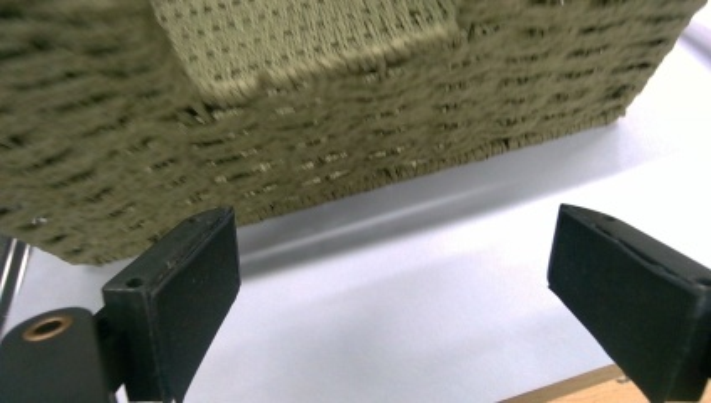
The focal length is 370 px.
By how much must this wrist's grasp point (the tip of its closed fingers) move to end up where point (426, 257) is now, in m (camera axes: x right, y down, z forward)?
(0.018, 0.015, 0.031)

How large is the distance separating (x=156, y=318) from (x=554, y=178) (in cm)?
15.6

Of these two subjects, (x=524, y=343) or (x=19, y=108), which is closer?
(x=19, y=108)

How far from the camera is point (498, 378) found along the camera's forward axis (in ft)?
0.394

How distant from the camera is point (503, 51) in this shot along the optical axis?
0.121 metres

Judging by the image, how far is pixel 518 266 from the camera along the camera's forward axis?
0.139 meters

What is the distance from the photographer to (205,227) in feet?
0.276

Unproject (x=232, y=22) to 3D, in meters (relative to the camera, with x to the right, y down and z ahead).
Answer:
(-0.083, -0.119, 0.242)

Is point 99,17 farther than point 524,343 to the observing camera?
No

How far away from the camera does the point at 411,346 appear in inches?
5.05

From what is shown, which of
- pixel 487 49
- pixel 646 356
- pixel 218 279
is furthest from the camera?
pixel 487 49

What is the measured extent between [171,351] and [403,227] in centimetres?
10.2

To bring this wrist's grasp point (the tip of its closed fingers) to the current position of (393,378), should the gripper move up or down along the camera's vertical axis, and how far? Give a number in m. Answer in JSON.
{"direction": "down", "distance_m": 0.053}

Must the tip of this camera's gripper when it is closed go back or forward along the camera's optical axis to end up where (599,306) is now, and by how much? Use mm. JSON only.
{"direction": "back", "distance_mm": 36}

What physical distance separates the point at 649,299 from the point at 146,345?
90 mm

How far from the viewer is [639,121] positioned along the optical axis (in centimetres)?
16.9

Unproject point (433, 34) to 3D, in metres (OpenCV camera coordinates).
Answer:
(0.023, -0.051, 0.110)

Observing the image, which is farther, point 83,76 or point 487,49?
point 487,49

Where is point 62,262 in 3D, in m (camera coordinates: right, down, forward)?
(-0.131, 0.027, 0.161)

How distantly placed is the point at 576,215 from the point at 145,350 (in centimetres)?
9.3

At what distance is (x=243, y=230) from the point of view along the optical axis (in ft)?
0.524

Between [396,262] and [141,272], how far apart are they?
0.319ft

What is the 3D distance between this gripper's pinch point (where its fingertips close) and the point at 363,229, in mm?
41

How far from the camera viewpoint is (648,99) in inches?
6.90

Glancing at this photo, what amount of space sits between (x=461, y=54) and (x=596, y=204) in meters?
0.087

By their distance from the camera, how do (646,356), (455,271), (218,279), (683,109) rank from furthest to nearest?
(683,109) → (455,271) → (218,279) → (646,356)

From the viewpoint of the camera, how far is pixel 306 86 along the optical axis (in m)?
0.113
